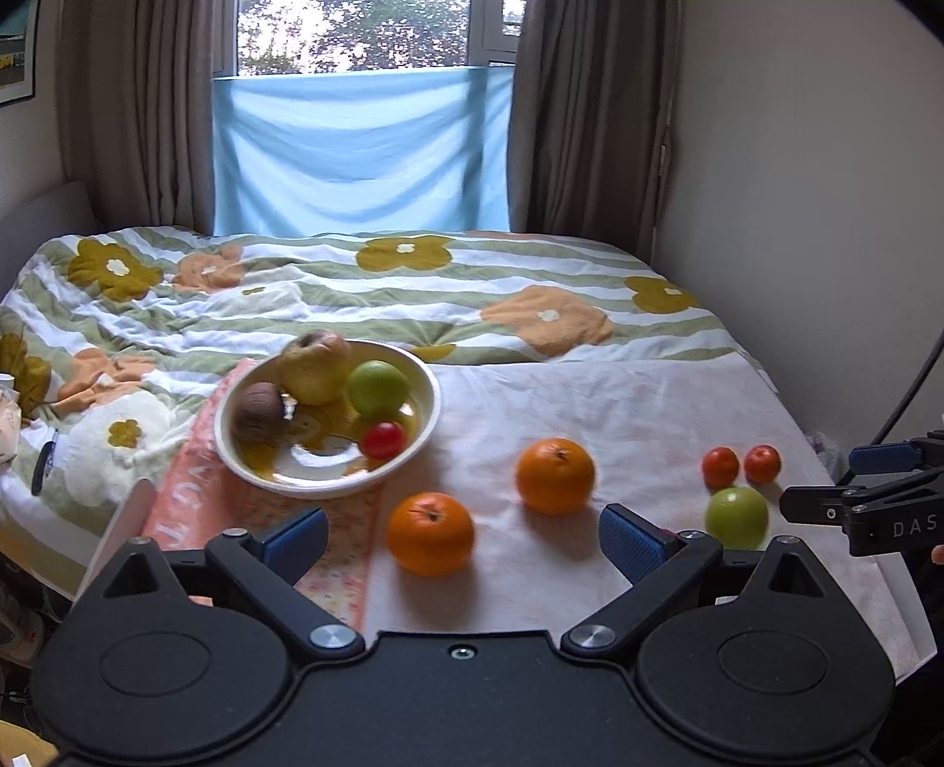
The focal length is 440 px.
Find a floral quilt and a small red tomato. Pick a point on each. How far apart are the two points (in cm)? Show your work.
Floral quilt: at (123, 328), depth ≈ 82.3 cm
Small red tomato: at (384, 441), depth ≈ 33.8 cm
Difference across the image ≈ 79.9 cm
Depth difference = 82.3 - 33.8 = 48.5 cm
Straight-line distance = √(difference across the image² + depth difference²) = √(79.9² + 48.5²) = 93.5 cm
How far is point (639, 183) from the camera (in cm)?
133.9
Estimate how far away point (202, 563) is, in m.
0.09
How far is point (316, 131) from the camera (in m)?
1.28
